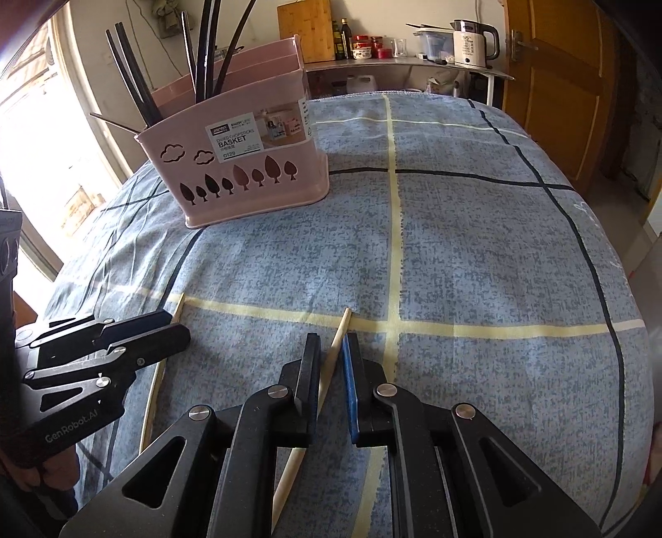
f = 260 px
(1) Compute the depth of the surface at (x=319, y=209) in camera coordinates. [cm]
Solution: 19.3 cm
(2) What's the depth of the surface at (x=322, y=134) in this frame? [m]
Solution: 0.291 m
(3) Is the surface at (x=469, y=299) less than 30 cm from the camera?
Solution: yes
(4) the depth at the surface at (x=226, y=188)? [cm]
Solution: 19.5 cm
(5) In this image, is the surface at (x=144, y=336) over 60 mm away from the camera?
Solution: yes
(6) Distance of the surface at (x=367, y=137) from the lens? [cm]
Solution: 26.7 cm
